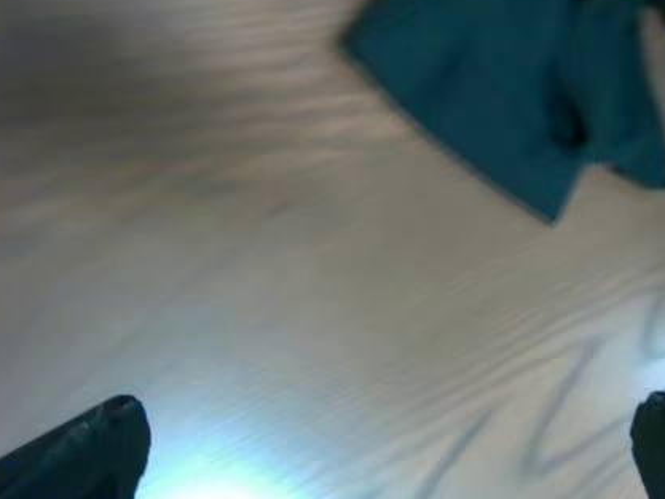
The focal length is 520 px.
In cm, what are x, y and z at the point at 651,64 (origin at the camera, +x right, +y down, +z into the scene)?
(28.2, -16.4, 42.3)

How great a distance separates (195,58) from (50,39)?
2.56 inches

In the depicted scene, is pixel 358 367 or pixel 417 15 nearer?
pixel 358 367

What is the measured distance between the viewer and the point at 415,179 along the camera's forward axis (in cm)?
32.0

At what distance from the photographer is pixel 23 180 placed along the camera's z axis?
0.25m

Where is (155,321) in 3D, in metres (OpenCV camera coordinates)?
(-0.083, 0.034, 0.258)

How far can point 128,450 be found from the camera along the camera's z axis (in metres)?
0.09

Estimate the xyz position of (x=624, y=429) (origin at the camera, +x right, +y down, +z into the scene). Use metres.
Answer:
(0.211, 0.131, 0.355)

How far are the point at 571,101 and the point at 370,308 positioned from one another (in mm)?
219

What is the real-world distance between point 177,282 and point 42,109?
0.10m

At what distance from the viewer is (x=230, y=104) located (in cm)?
28.4

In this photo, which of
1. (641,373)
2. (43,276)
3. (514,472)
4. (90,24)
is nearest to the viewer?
(43,276)

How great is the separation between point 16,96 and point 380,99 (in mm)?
187

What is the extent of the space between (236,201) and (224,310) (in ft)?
0.18

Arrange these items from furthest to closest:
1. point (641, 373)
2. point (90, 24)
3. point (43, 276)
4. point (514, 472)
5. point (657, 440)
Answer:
point (641, 373), point (514, 472), point (90, 24), point (43, 276), point (657, 440)

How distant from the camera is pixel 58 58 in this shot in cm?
25.8

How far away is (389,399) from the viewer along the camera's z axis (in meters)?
0.29

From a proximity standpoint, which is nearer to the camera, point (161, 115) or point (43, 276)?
point (43, 276)

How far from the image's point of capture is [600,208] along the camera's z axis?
1.235 feet

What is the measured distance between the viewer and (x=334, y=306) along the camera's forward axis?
290 mm

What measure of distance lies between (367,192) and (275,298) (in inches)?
3.28

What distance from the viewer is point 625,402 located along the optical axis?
14.13 inches
